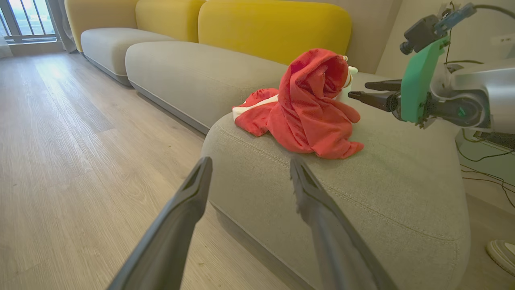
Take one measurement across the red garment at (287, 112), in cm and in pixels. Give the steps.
True size: about 21.9 cm
Edges: (236, 124), (338, 101)
Size in pixels = sqrt((338 - 236)^2 + (124 - 101)^2) = 105 px
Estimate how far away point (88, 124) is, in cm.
106.4
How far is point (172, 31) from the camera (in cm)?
183.2
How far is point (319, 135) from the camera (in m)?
0.346
